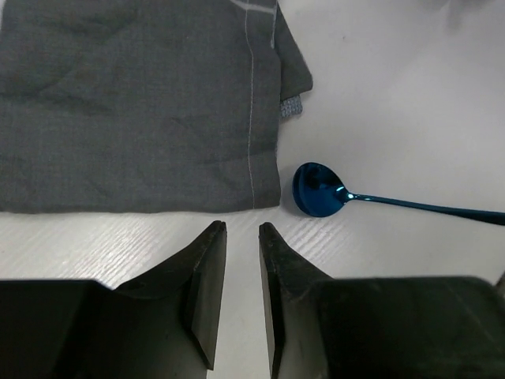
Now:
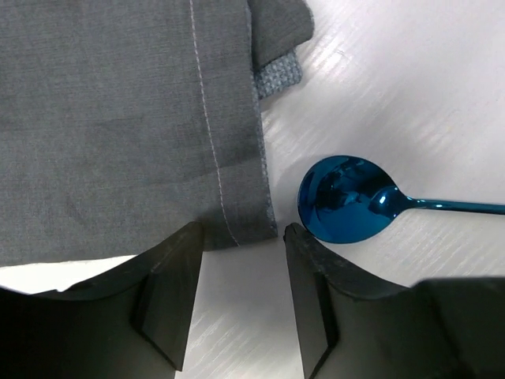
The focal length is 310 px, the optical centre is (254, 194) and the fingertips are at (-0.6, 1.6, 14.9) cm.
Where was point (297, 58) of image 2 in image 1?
[300, 99]
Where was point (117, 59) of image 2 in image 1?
[200, 80]
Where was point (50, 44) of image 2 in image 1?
[156, 65]
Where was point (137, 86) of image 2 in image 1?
[210, 97]
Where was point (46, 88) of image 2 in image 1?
[143, 90]
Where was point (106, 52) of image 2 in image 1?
[193, 76]
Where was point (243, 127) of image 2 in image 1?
[270, 131]
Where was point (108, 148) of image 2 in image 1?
[175, 135]
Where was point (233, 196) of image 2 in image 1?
[257, 173]
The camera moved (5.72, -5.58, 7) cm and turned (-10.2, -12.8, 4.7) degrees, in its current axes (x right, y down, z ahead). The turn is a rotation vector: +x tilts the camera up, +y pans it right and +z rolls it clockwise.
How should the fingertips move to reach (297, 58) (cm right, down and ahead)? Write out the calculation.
Match in image 1: (300, 99)
Lens distortion: small
Corrected for the turn = (300, 99) rotated by (10.2, 12.8, -4.7) degrees = (370, 19)
Parallax in x = 370 - 297 = 73 px
Pixels from centre = 370 - 254 = 116 px
Depth = (focal length * move right - pixels from centre * move ahead) / parallax = (310 * 5.72 - 116 * 7) / 73 = (1773.2 - 812) / 73 = 961.2 / 73 = 13.2 cm
Right of the camera = (x - centre x) * depth / focal length = (297 - 254) * 13.2 / 310 = 1.8 cm
Down from the camera = (y - centre y) * depth / focal length = (58 - 194) * 13.2 / 310 = -5.8 cm
From the fingertips = (right, down, depth) - fingertips = (1.8, -5.8, 13.2) - (-0.6, 1.6, 14.9) = (2.4, -7.4, -1.7) cm
Between the fingers? no
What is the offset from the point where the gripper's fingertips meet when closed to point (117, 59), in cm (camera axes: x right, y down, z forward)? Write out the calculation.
Match in image 1: (200, 80)
Lens distortion: small
Corrected for the turn = (200, 80) rotated by (10.2, 12.8, -4.7) degrees = (256, 17)
Parallax in x = 256 - 117 = 139 px
Pixels from centre = 256 - 254 = 2 px
Depth = (focal length * move right - pixels from centre * move ahead) / parallax = (310 * 5.72 - 2 * 7) / 139 = (1773.2 - 14) / 139 = 1759.2 / 139 = 12.7 cm
Right of the camera = (x - centre x) * depth / focal length = (117 - 254) * 12.7 / 310 = -5.6 cm
Down from the camera = (y - centre y) * depth / focal length = (59 - 194) * 12.7 / 310 = -5.5 cm
From the fingertips = (right, down, depth) - fingertips = (-5.6, -5.5, 12.7) - (-0.6, 1.6, 14.9) = (-5.0, -7.1, -2.2) cm
Between the fingers? no
